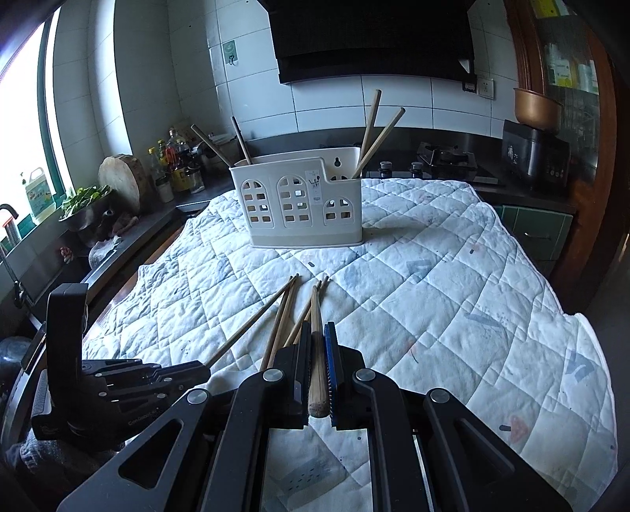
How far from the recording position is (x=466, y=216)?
40.9 cm

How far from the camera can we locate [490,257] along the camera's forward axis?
0.302 m

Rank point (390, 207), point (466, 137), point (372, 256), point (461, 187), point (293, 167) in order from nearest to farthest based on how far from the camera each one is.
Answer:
point (293, 167)
point (372, 256)
point (390, 207)
point (461, 187)
point (466, 137)

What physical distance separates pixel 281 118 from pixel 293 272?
39.52 inches

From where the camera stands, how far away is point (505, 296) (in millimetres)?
240

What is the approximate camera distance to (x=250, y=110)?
3.272 ft

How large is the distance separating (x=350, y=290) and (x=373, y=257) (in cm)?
7.7

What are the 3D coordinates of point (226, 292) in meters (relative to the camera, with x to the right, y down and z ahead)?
(-0.123, 0.034, 0.323)

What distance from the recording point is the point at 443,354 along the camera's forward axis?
20.4cm

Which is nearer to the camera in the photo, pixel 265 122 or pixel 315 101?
pixel 315 101

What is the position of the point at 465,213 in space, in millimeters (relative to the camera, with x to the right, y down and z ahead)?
(311, -113, 421)

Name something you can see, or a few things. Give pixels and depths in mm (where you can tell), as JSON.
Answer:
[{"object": "gas hob", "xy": [445, 158], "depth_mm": 733}, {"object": "rice cooker", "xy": [535, 158]}, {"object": "round chopping board", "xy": [122, 177], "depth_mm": 670}]

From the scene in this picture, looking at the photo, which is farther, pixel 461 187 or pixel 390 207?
pixel 461 187

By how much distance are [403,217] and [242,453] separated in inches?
17.62

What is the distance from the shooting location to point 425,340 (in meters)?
0.223

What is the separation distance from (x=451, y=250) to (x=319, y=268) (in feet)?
0.677

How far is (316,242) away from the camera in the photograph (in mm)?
377

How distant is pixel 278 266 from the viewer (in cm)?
35.5
